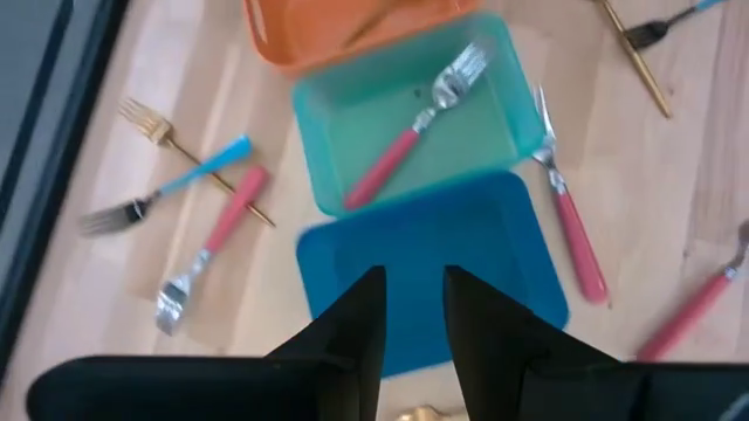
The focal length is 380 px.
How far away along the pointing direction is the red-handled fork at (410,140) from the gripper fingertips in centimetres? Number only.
26.2
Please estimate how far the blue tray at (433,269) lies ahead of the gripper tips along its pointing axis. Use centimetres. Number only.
21.4
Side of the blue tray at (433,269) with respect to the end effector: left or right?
right
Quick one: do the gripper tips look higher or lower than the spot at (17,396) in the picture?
higher
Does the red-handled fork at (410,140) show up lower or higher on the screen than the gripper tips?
higher
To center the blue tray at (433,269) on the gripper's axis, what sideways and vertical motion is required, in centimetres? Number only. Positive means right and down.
(4.0, 11.1)
